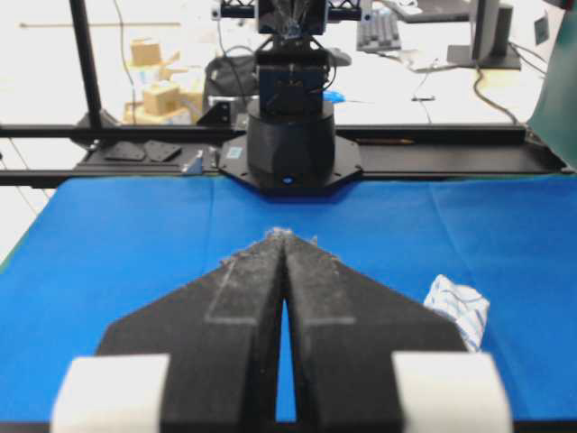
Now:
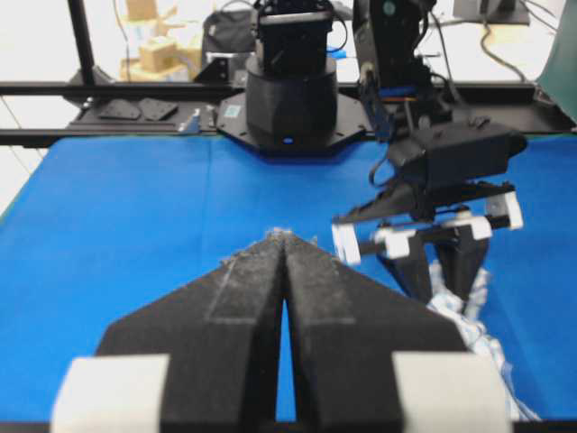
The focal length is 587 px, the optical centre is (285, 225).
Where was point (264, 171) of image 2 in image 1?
[265, 210]
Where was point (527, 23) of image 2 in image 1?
[519, 68]
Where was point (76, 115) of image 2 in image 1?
[83, 157]
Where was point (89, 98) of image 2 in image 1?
[96, 141]
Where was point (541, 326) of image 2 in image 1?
[535, 358]
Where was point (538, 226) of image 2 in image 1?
[531, 262]
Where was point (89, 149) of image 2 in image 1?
[95, 189]
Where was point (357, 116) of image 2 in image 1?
[354, 157]
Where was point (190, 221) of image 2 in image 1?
[193, 258]
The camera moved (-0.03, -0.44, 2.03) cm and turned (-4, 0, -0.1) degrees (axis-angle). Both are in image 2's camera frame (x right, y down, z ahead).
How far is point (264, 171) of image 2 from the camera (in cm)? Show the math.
In image 1: (265, 210)
Lens distortion: small
Without the rotation = (265, 210) rotated by (4, 0, 0.1) degrees = (265, 169)
Disparity in y = 169 - 171 = -2 px, too small to triangulate
Estimated depth ≈ 71.2 cm
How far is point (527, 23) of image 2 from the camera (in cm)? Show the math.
In image 1: (519, 68)
Lens distortion: small
Without the rotation = (519, 68) rotated by (4, 0, 0.1) degrees = (524, 24)
Disparity in x = 524 - 527 = -3 px, too small to triangulate
Estimated depth ≈ 134.5 cm
